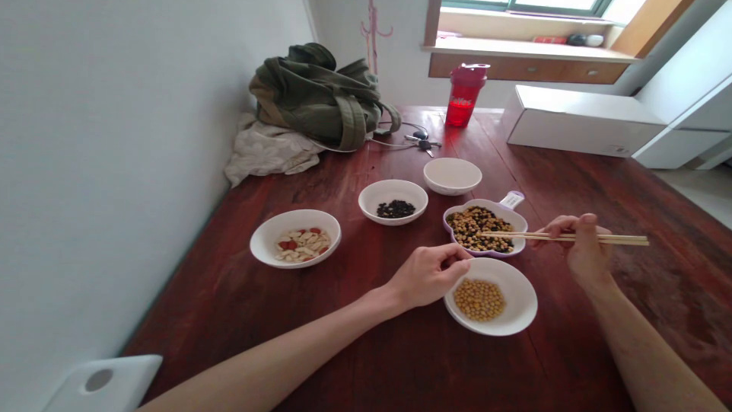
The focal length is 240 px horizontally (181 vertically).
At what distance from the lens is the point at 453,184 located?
1.420 feet

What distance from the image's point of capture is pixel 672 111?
119.2 cm

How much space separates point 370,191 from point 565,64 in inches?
82.76

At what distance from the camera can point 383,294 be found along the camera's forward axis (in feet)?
1.018

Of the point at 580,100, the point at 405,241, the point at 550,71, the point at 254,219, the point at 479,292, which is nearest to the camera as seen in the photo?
the point at 479,292

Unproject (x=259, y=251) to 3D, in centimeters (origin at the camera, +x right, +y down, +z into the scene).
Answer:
(-14.0, 8.3, 37.5)

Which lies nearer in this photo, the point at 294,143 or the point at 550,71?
the point at 294,143

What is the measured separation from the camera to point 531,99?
539 millimetres

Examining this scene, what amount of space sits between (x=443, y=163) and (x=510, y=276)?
11.83 inches

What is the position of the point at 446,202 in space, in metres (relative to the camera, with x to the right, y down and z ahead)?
(0.164, -0.010, 0.463)

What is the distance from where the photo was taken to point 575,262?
261mm

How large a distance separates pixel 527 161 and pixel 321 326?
625 millimetres

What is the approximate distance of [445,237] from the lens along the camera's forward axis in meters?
0.417

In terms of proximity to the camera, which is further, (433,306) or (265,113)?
(265,113)

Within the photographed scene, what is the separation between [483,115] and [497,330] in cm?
81.2

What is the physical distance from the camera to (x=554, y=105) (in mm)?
513

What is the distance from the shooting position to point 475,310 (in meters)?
0.308

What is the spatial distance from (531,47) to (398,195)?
81.96 inches

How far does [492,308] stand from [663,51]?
2.522m

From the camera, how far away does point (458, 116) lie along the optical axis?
64.9 cm

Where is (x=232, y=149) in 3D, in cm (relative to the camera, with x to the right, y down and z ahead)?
(-27.0, -16.0, 57.5)

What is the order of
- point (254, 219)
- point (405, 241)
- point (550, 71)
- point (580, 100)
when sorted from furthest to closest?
point (550, 71)
point (580, 100)
point (254, 219)
point (405, 241)
